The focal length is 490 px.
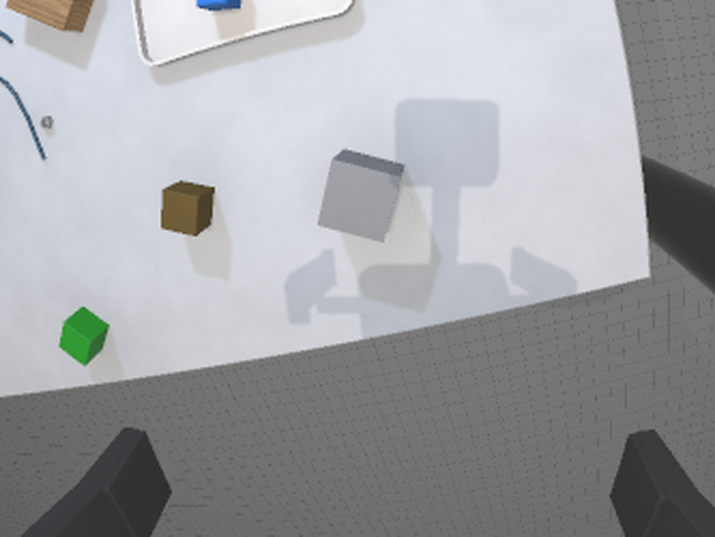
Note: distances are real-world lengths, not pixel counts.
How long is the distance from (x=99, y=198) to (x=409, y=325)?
9.79 inches

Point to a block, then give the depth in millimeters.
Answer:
[359,194], 265 millimeters

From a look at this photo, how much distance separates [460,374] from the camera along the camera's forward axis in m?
1.355

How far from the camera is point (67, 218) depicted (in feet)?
1.128

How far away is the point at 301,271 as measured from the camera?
1.086ft

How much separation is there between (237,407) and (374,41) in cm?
143.4

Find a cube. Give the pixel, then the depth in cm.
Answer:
[82,336], 34.8 cm

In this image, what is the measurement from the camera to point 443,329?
1.306m

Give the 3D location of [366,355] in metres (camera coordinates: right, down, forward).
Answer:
(0.022, 0.246, 1.370)

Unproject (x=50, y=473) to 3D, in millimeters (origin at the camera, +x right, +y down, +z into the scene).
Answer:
(-1508, 960, 1896)

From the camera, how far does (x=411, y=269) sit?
1.048 feet

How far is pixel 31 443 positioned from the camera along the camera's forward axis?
1833 millimetres

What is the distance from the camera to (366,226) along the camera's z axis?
27.2 cm

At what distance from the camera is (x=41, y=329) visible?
1.289 ft
